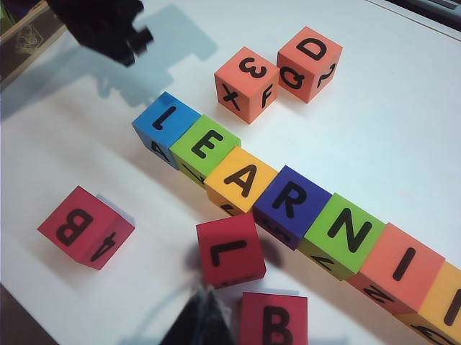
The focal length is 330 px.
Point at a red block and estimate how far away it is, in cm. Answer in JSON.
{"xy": [83, 226], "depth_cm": 28.7}
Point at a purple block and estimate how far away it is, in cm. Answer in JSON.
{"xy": [289, 206], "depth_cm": 28.5}
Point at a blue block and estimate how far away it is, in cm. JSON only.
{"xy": [167, 118], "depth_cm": 33.0}
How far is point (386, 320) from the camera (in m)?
0.292
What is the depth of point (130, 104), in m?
0.401
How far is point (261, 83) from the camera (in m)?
0.343
